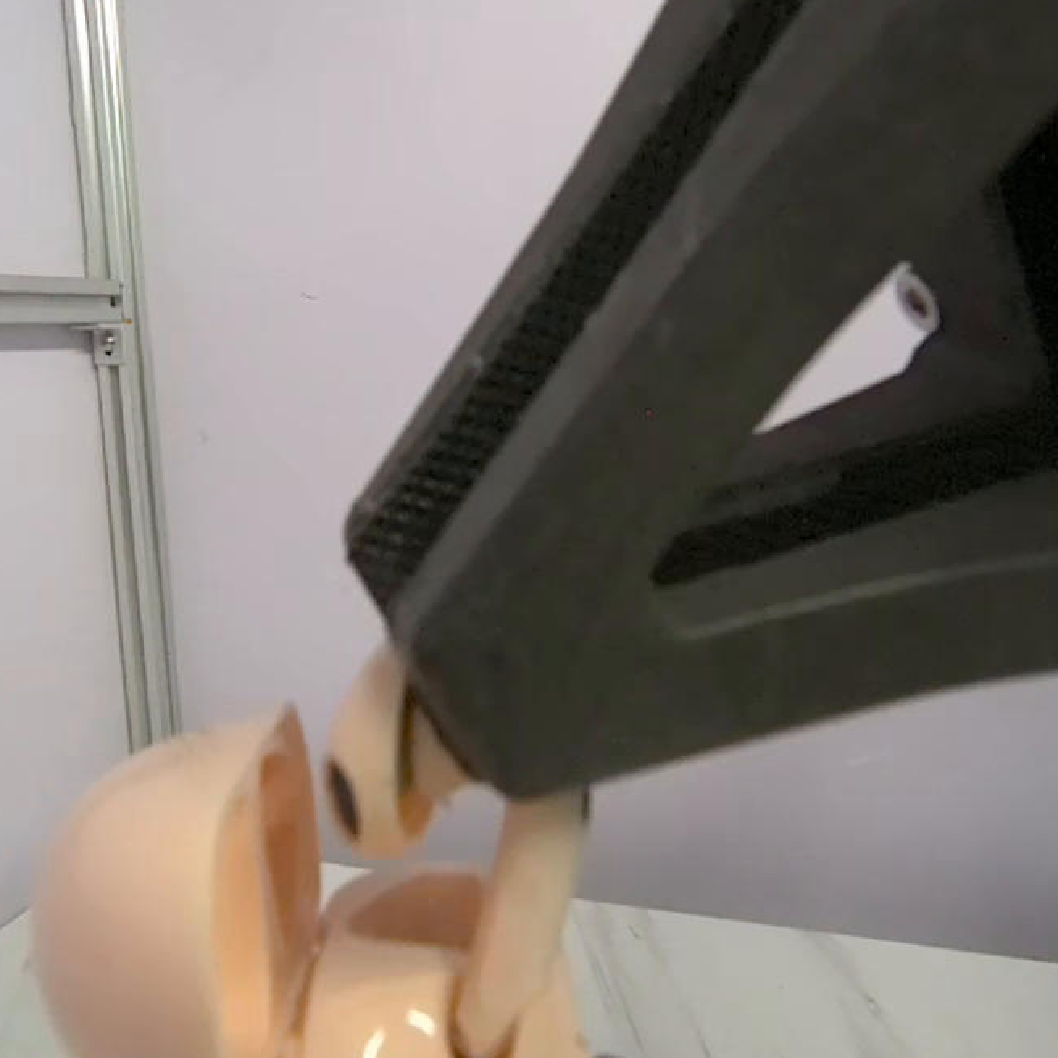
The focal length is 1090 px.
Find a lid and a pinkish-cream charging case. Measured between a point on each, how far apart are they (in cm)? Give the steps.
Lid: pixel (174, 923), depth ≈ 7.0 cm
Pinkish-cream charging case: pixel (249, 1018), depth ≈ 7.1 cm
Difference in the image plane ≈ 0.8 cm
Depth difference = 7.1 - 7.0 = 0.1 cm
Distance = √(difference in the image plane² + depth difference²) = √(0.8² + 0.1²) = 0.8 cm
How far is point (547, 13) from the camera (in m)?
0.71
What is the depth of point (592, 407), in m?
0.07
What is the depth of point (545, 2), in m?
0.71
